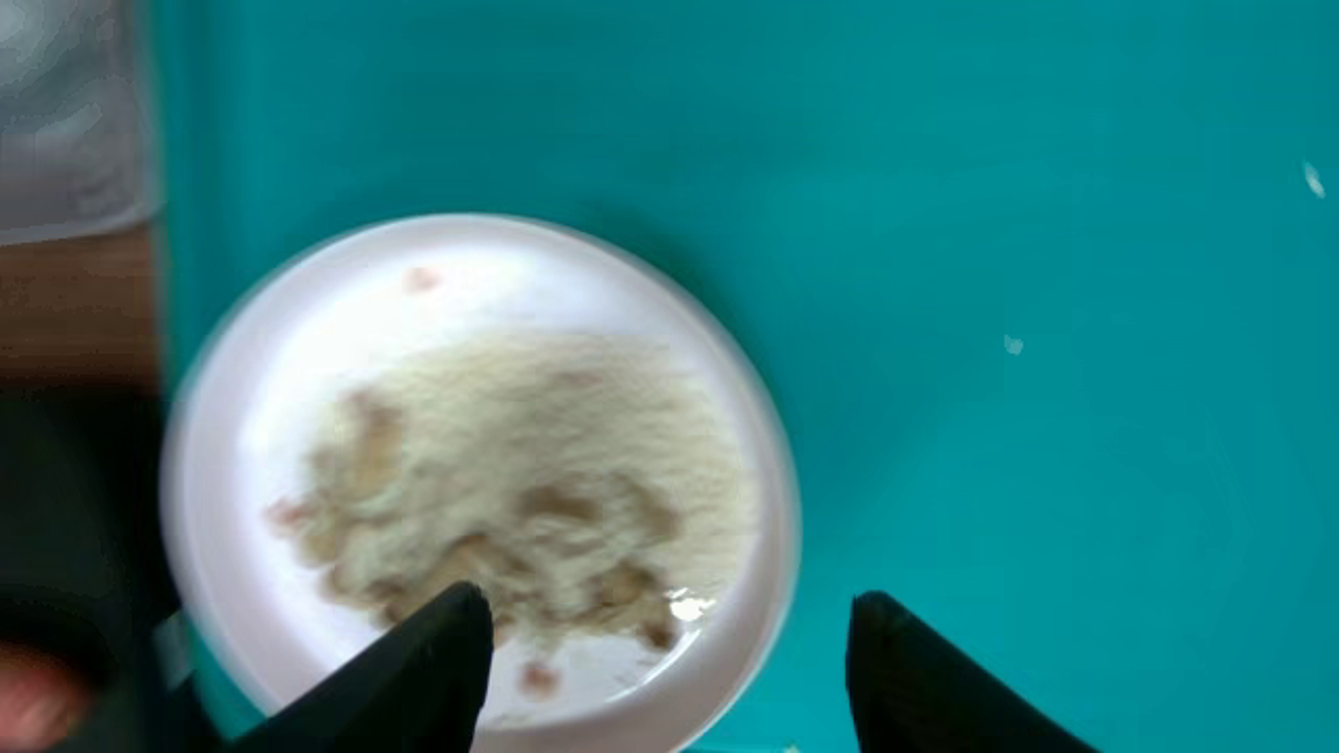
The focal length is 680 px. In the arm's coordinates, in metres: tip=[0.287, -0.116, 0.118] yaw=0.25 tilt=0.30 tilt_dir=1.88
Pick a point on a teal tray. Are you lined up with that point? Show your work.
Teal tray: at (923, 178)
Spot straight below the gripper: (675, 431)
Error right in the image ≈ 0.074 m
Error up in the image ≈ 0.076 m
Image right, in the arm's axes = (cos(yaw), sin(yaw)) = (cos(0.25), sin(0.25)) = (0.969, 0.247)
Image up, in the arm's axes = (-sin(yaw), cos(yaw)) = (-0.247, 0.969)
Move = error right × image right + error up × image up = 0.074 × (0.969, 0.247) + 0.076 × (-0.247, 0.969) = (0.053, 0.092) m
New position = tip + move = (0.287, -0.116) + (0.053, 0.092) = (0.340, -0.024) m
Distance to move = √(0.053² + 0.092²) = 0.106 m
Lined up (within 0.02 m)? 0.106 ≥ 0.02, so no
